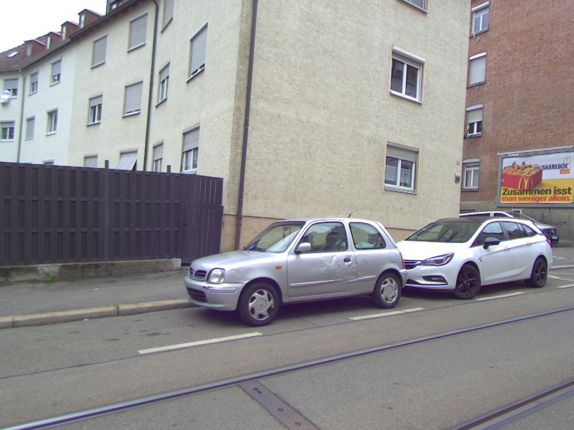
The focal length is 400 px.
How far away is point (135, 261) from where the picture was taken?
26.1 feet

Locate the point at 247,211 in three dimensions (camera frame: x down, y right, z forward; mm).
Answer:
(-74, -962, 9441)

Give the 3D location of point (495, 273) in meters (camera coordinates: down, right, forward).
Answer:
(1.09, 4.03, 7.98)

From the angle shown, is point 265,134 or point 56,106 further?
point 56,106

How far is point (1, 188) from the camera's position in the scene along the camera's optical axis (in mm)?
6722

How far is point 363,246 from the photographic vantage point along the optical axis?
20.6 ft

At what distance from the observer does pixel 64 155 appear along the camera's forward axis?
2020cm

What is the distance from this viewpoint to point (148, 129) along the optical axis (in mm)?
15298

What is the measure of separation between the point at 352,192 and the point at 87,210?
6.91m

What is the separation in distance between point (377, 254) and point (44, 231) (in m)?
6.03

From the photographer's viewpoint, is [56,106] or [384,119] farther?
[56,106]

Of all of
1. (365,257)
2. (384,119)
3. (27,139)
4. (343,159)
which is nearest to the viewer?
(365,257)

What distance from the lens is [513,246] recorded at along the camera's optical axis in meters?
8.41

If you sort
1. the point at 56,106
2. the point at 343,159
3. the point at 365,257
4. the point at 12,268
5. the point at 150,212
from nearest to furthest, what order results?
the point at 365,257
the point at 12,268
the point at 150,212
the point at 343,159
the point at 56,106

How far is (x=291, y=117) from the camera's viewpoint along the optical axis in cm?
1006

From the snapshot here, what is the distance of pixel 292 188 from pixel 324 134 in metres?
1.76

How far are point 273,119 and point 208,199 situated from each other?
2520 millimetres

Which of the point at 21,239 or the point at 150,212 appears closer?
the point at 21,239

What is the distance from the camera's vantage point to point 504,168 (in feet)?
77.0

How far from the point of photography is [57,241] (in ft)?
23.8

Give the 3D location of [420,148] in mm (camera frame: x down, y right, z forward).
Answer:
(-2045, 4238, 12870)

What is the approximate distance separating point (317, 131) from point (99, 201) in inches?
223

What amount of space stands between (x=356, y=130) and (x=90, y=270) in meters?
7.69
